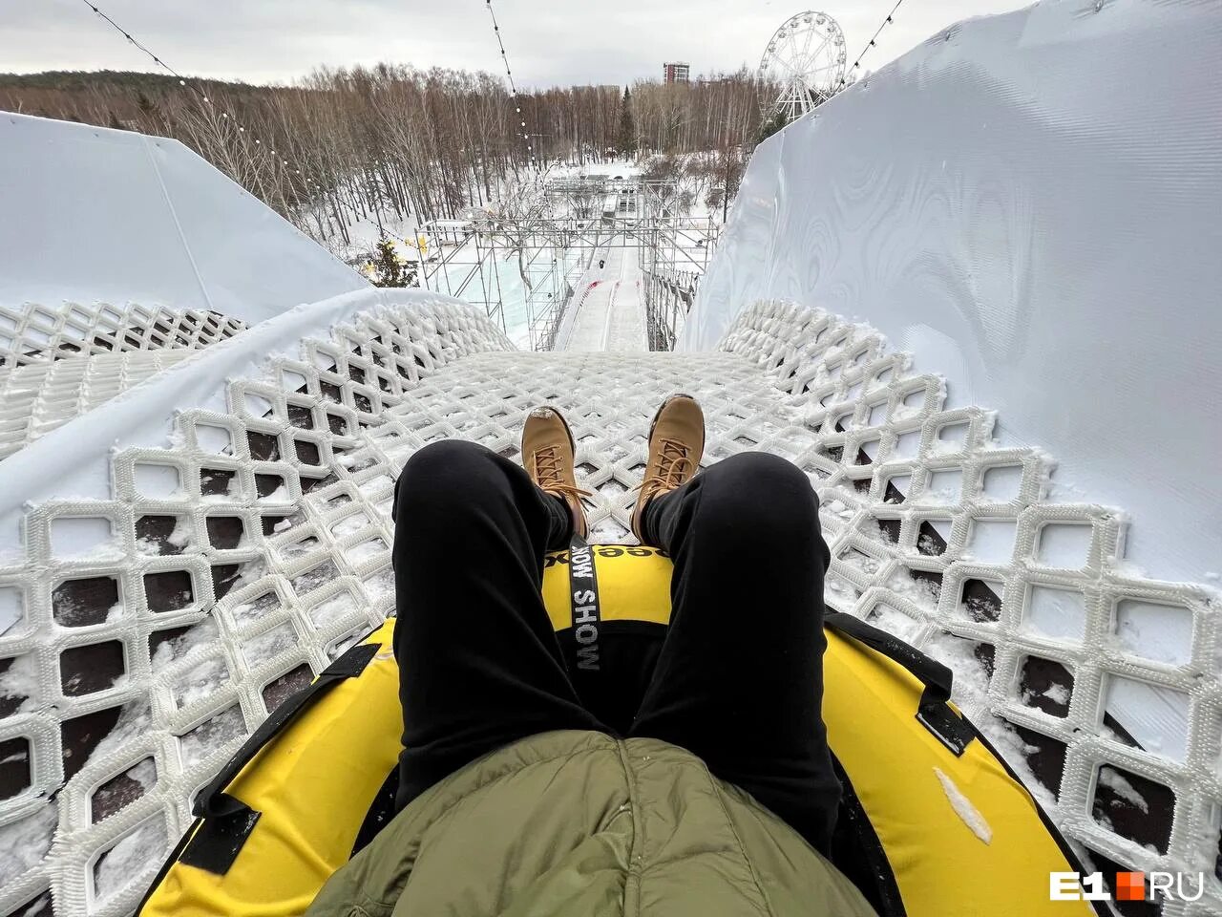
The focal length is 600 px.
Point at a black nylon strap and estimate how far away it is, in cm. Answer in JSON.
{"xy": [275, 724], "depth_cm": 55.0}
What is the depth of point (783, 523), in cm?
52.2
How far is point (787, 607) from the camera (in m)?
0.512
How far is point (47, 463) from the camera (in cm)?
68.2
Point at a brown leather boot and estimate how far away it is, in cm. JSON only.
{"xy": [670, 451], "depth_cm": 101.5}
